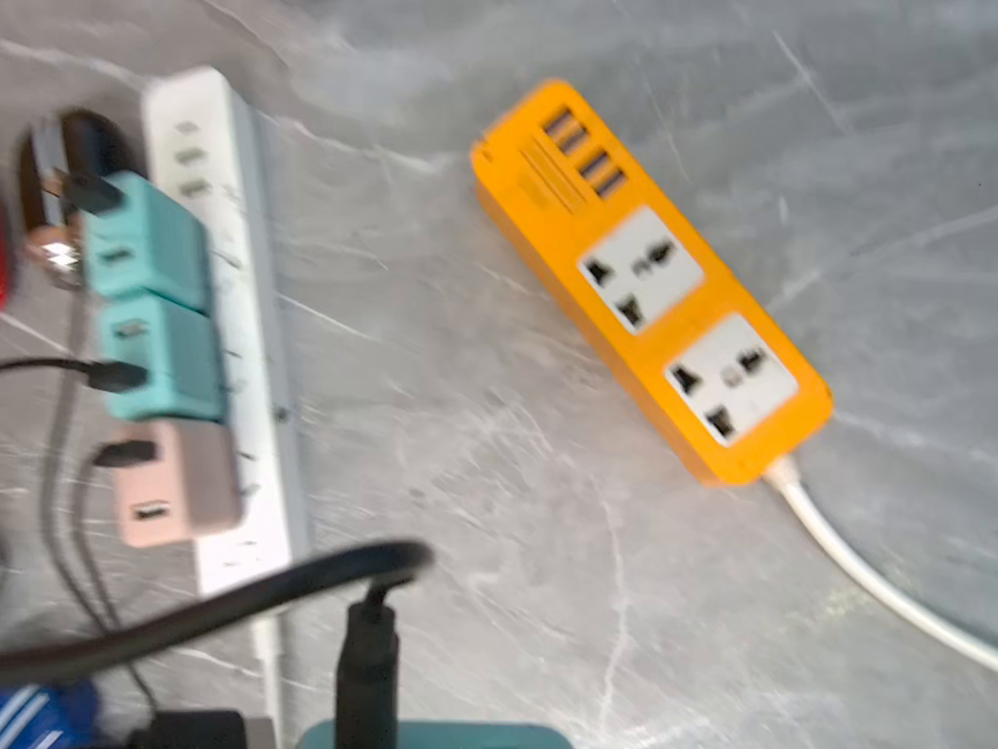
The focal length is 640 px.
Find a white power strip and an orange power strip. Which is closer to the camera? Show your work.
White power strip: at (198, 116), depth ~ 28.1 cm
Orange power strip: at (721, 381), depth ~ 23.0 cm
Compare the depths: 23.0 < 28.1
Closer to the camera: orange power strip
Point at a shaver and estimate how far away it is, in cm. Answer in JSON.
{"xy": [8, 727], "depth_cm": 26.7}
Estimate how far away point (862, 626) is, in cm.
24.4
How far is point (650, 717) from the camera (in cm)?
25.4
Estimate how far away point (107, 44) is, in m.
0.322
